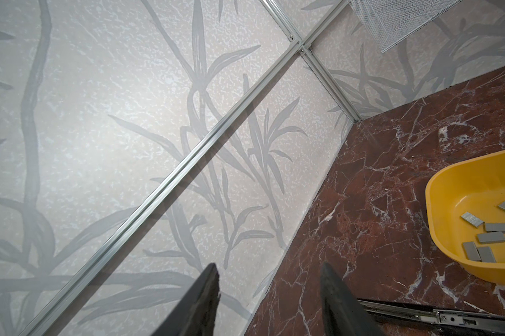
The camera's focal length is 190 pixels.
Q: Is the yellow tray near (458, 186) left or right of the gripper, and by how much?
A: 13.0 inches to the right.
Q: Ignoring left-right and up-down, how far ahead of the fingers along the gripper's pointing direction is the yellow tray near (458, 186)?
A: 8.4 inches.
